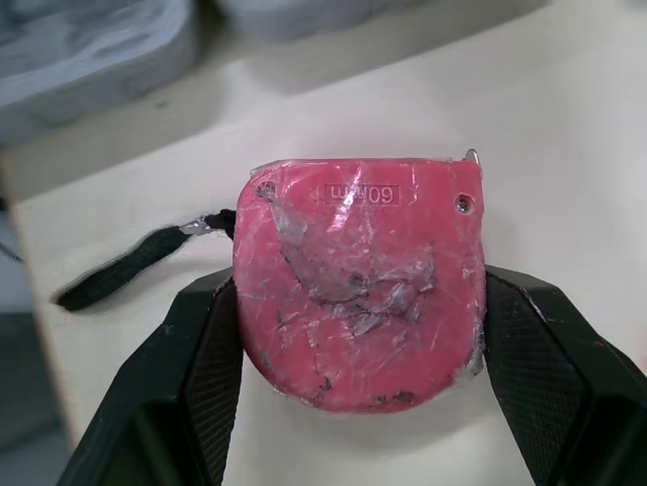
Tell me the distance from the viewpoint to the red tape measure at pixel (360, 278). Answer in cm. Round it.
I'd estimate 8 cm.
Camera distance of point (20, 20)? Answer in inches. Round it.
It's about 5 in away.
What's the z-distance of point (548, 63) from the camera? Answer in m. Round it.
Maybe 0.13 m.
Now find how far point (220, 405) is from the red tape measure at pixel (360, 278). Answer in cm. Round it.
Best guess: 4 cm.
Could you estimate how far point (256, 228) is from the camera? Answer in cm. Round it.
Point (256, 228) sits about 9 cm away.
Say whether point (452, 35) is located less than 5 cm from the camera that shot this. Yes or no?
no
